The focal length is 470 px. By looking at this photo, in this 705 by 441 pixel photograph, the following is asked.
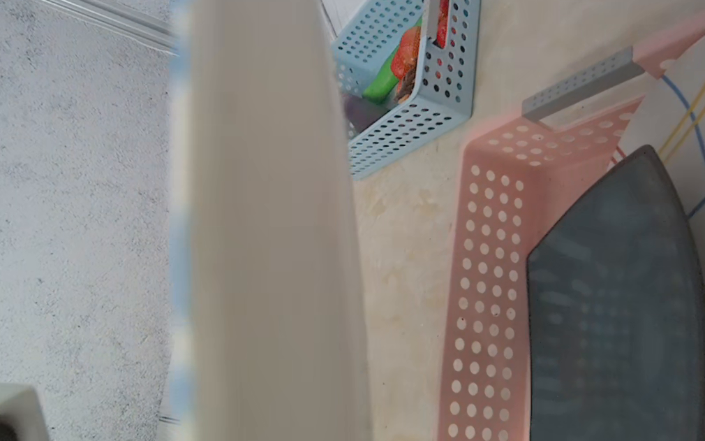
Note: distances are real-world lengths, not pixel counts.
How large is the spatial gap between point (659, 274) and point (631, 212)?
0.130ft

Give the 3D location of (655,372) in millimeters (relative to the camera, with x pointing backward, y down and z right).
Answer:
(-227, 66, 142)

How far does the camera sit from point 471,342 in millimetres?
367

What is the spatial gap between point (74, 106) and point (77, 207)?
0.138m

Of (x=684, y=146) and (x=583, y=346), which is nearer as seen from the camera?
(x=684, y=146)

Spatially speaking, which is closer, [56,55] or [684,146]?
[684,146]

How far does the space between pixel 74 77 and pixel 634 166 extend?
707 millimetres

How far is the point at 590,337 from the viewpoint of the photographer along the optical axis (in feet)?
0.970

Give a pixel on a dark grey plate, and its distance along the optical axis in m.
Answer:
(616, 346), 0.265 m

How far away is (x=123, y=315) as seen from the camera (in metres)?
0.652

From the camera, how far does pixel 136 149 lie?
2.278ft

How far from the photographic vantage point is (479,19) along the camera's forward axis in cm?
53.6

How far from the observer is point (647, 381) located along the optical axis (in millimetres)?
232

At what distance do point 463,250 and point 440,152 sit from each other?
0.198 metres

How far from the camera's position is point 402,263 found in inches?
22.44

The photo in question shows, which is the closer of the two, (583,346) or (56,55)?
(583,346)

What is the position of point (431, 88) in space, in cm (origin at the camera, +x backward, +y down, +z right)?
(-48.9, -12.6, 8.1)

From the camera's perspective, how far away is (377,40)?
0.692m
